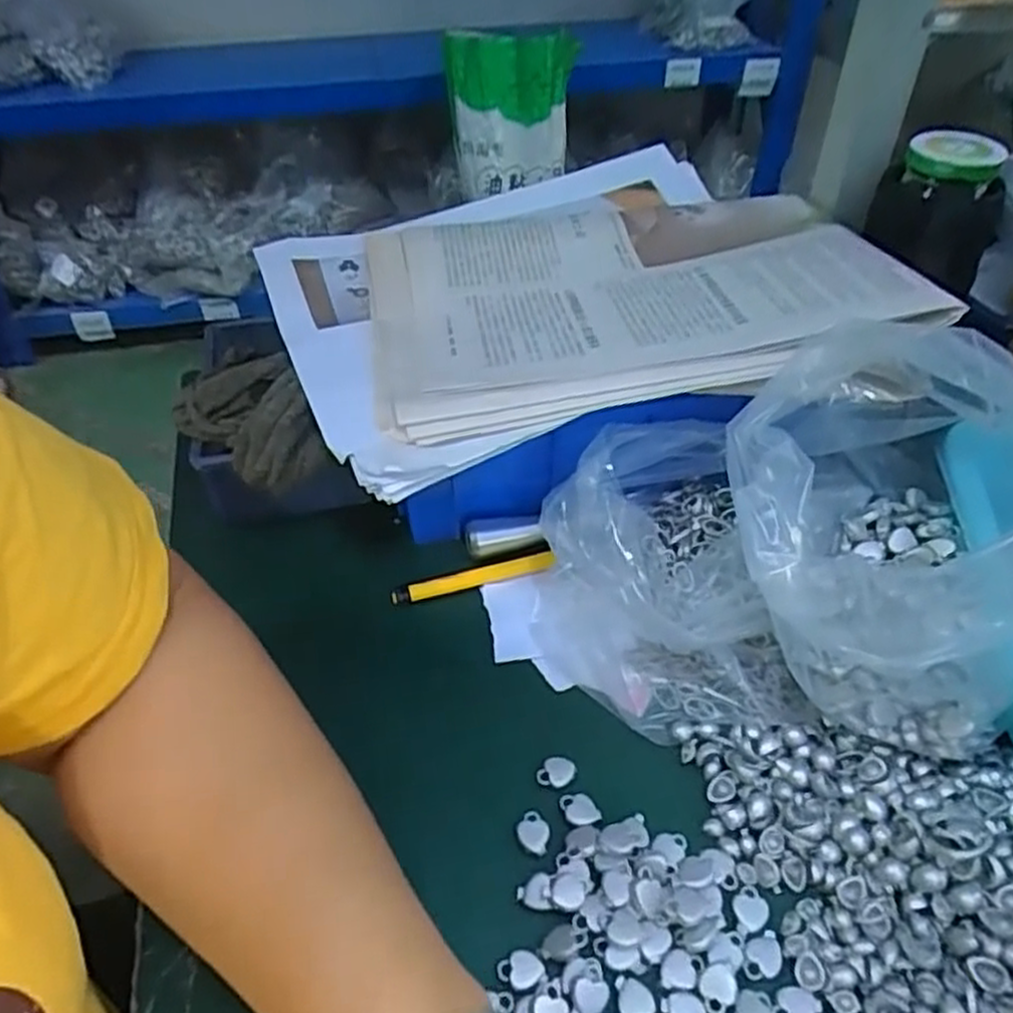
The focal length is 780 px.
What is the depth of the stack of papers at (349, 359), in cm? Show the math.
Edges: (271, 315), (709, 203)
True span ≈ 25.2 cm
Span in pixels = √((709 - 271)² + (315 - 203)²) = 452 px
Distance = focal length · true span / span in pixels = 780 · 25.2 / 452 = 43.5 cm
